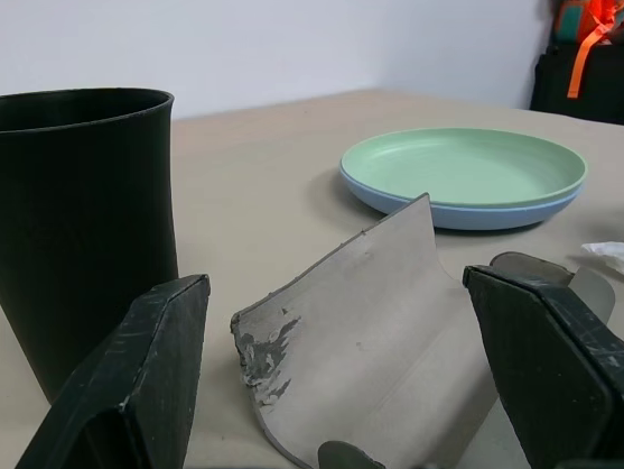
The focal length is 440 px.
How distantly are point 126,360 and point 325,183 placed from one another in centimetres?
35.8

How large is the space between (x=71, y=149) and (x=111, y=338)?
79 mm

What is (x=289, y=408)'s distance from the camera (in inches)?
6.66

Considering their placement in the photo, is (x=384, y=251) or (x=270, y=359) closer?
(x=270, y=359)

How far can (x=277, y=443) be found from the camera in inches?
6.18

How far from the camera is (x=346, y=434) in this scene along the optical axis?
0.537 feet

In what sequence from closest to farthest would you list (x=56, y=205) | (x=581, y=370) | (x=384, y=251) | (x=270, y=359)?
(x=581, y=370), (x=56, y=205), (x=270, y=359), (x=384, y=251)

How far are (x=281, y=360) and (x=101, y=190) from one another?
0.091 meters

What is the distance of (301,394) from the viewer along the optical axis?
0.176 m

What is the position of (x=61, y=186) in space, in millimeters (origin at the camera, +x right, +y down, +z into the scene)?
(-74, -14, 127)

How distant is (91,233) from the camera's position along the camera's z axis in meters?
0.138

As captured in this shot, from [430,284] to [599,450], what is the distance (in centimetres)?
18.7

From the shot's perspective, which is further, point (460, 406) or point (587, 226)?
point (587, 226)

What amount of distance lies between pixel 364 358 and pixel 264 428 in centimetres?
5.7

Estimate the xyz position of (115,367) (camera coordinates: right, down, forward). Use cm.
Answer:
(-2.8, 1.9, 6.1)

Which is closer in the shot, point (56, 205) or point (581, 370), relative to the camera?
point (581, 370)

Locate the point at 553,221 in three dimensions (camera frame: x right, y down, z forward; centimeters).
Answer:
(18.6, -1.0, 34.4)

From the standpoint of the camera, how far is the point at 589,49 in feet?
3.576

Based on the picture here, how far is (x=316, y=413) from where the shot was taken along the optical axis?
16.9cm

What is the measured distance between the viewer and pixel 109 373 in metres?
0.060

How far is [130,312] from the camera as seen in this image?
0.241 ft

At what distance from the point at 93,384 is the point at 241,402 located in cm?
12.2

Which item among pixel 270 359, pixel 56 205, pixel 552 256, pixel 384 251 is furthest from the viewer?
pixel 552 256
